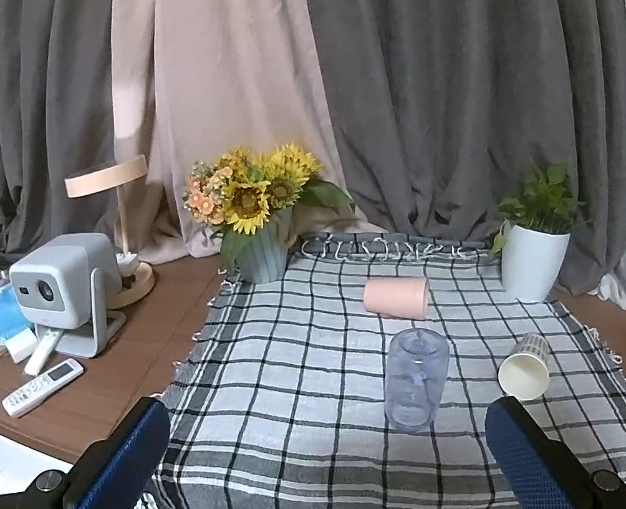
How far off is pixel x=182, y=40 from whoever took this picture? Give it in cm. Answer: roughly 70.6 centimetres
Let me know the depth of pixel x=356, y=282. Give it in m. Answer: roughly 0.779 metres
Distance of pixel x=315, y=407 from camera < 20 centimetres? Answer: nope
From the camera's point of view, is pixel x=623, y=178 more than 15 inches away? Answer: yep
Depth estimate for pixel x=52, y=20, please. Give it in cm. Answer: roughly 65.5 centimetres
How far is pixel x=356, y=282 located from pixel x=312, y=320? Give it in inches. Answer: roughly 6.4 inches
